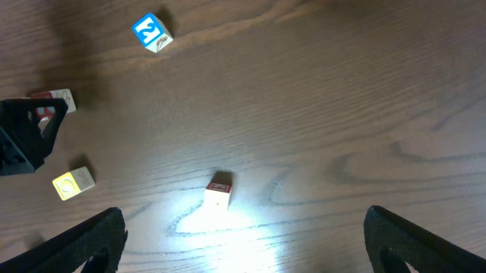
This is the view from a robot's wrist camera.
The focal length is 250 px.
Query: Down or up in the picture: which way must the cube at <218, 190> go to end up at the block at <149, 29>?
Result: up
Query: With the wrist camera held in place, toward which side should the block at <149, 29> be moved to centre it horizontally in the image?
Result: right
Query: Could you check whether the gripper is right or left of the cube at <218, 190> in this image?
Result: right
